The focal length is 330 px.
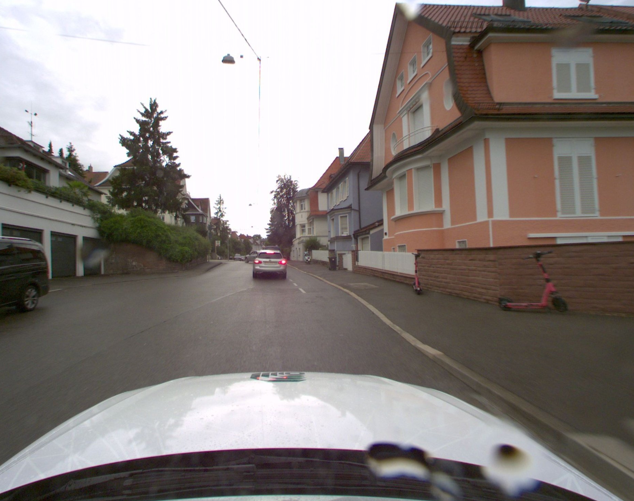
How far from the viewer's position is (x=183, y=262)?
21.6m

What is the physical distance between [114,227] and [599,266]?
22.5 m

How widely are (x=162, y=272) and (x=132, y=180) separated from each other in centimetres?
1081

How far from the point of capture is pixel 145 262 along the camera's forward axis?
69.4 ft

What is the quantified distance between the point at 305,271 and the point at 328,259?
18.1 feet

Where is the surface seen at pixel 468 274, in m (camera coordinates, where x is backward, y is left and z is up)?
(-9.55, -3.98, -0.62)

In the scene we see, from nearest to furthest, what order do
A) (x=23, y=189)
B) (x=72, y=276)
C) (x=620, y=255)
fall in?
1. (x=620, y=255)
2. (x=23, y=189)
3. (x=72, y=276)

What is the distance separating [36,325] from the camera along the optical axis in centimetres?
623

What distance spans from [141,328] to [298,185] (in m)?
48.7

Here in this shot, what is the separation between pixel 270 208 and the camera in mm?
55425

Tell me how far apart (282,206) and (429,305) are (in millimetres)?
44672

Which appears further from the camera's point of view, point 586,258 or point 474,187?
point 474,187

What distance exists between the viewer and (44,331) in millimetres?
5739

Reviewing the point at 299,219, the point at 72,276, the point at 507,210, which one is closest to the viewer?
the point at 507,210

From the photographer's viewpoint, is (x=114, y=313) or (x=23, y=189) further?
(x=23, y=189)

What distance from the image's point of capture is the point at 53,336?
5.36 m

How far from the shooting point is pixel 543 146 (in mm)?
12101

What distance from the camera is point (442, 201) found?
14.4m

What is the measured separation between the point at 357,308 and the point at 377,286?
4.27m

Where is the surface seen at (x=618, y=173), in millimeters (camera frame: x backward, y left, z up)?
(-12545, -9921, 2563)

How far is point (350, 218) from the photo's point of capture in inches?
1067

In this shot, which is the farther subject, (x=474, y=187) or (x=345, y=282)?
(x=345, y=282)

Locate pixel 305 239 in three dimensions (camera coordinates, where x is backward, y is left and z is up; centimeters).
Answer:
(-4058, 159, 132)
